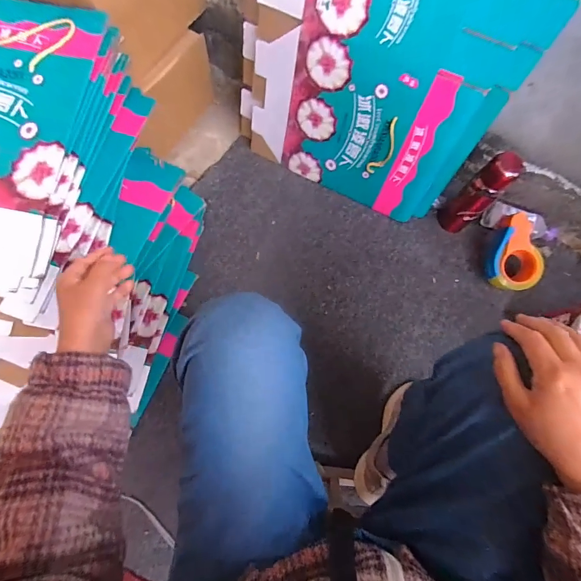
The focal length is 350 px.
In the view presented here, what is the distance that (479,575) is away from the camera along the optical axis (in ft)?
1.13

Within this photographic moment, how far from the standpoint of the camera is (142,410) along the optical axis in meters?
0.71

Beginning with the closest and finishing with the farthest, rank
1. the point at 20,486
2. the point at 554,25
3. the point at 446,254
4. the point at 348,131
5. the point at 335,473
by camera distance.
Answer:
the point at 20,486
the point at 554,25
the point at 335,473
the point at 348,131
the point at 446,254

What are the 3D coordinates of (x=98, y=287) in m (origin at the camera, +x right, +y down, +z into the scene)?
(-0.210, -0.003, 0.380)

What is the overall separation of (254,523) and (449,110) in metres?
0.72

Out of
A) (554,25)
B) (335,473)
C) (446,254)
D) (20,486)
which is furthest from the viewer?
(446,254)

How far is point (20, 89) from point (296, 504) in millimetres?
721

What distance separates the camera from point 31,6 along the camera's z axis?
2.037 feet

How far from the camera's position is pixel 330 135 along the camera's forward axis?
2.608 ft

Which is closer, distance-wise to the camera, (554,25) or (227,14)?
(554,25)

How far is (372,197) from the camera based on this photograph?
34.27 inches

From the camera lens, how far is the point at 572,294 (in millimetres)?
860

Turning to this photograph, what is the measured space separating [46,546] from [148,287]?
0.53 metres

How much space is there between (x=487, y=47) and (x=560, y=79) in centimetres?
15.5

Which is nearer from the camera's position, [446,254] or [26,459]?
[26,459]

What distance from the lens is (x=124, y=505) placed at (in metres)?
0.65

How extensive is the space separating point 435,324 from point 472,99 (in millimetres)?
461

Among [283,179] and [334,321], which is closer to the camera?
[334,321]

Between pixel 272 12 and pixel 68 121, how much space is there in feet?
1.40

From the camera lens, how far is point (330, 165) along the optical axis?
854mm

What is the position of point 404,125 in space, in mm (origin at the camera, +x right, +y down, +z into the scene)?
(231, -335, 705)

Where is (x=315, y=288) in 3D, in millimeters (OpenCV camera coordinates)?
(58, -5, 816)

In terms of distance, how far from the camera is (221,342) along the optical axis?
11.40 inches
